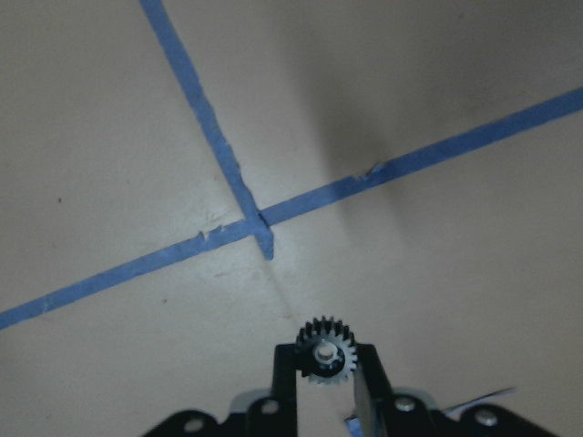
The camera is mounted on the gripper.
the point at (226, 46) z distance from camera: 19.3 cm
farther target (the point at (36, 237), the point at (293, 72)): The point at (36, 237)
range to the point at (163, 163): 21.4 cm
farther of the point at (66, 20) and the point at (533, 376): The point at (533, 376)
lens-to-point at (5, 53) distance: 20.0 cm
